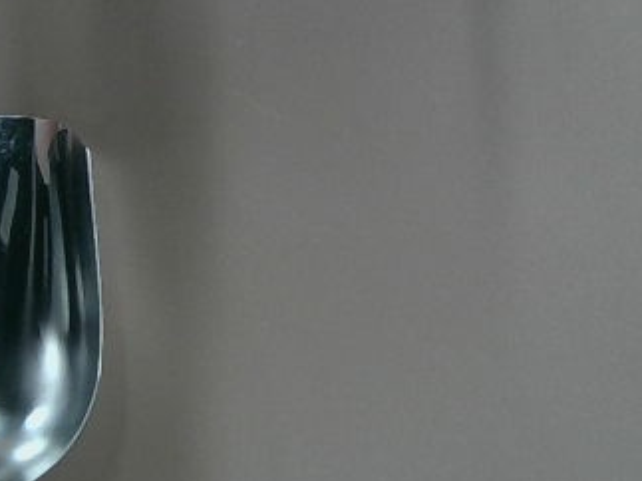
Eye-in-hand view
depth reading for the spot at pixel (126, 402):
37.9 centimetres
direct distance the spot at pixel (88, 36)–the spot at pixel (40, 380):
14.1 centimetres
camera-to-spot at pixel (88, 36) distance:
37.5 centimetres
the spot at pixel (573, 104) camera distance:
37.7 centimetres
distance camera to the spot at pixel (40, 380):
34.5 centimetres
